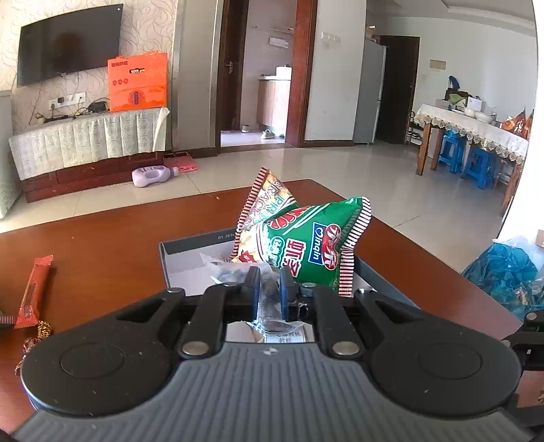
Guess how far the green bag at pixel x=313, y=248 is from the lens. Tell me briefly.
The green bag at pixel x=313, y=248 lies at roughly 0.7 ft from the camera.
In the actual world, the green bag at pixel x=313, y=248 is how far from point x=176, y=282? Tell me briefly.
distance from the green bag at pixel x=313, y=248 to point x=176, y=282 is roughly 0.5 ft
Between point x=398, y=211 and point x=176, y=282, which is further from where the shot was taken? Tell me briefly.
In this photo, of point x=176, y=282 and point x=398, y=211, the more distant one is point x=398, y=211.
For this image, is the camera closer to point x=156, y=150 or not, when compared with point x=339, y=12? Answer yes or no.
yes
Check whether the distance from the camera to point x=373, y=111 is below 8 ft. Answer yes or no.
no
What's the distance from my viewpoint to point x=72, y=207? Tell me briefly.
The depth of point x=72, y=207 is 4.1 ft.
